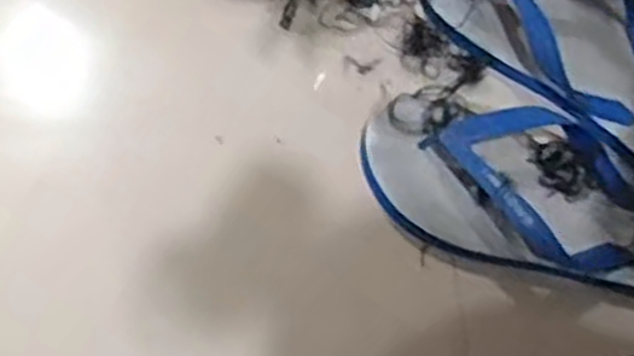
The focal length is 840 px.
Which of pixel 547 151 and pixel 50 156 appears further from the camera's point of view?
pixel 547 151

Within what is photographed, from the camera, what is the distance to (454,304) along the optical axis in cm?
59.8

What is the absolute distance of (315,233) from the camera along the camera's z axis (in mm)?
604

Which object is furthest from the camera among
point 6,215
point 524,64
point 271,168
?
point 524,64

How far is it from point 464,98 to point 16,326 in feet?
1.24

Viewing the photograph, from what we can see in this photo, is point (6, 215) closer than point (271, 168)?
Yes

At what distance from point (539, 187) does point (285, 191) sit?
0.18 metres

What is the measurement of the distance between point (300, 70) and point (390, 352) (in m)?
0.23

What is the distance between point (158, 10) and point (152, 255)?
0.20m

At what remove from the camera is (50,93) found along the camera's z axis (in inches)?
23.39

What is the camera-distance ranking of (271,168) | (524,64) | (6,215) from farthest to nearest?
(524,64)
(271,168)
(6,215)

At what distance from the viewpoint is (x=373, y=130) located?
2.049 feet

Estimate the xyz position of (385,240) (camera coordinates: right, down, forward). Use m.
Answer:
(0.047, 0.045, 0.613)

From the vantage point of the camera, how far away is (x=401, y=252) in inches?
24.07

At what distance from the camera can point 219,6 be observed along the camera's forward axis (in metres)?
0.67

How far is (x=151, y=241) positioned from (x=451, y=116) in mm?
237

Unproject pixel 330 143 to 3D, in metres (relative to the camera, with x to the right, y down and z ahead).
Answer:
(0.009, -0.026, 0.641)

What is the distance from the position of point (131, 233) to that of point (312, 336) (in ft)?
0.46

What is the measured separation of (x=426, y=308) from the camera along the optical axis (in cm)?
59.4

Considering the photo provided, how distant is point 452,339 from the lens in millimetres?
584

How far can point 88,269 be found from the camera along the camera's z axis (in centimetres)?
55.4

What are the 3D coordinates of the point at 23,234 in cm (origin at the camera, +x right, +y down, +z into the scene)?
(-20.2, 3.9, 55.8)
